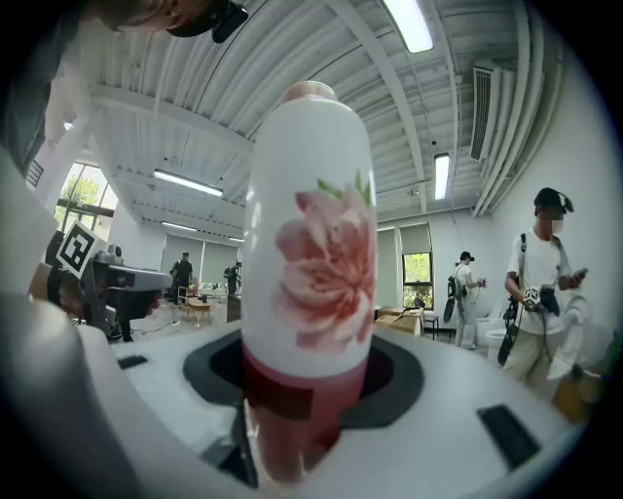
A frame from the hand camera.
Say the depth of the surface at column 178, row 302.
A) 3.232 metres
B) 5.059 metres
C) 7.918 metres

A

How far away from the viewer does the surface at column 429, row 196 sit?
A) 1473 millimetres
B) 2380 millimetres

B

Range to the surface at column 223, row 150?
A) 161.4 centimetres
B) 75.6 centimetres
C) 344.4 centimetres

A

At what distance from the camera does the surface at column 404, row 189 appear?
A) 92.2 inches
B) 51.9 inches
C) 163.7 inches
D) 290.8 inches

A

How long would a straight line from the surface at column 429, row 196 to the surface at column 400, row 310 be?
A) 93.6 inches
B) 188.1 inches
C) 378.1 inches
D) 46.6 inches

A

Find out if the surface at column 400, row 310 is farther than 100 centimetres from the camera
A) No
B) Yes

B

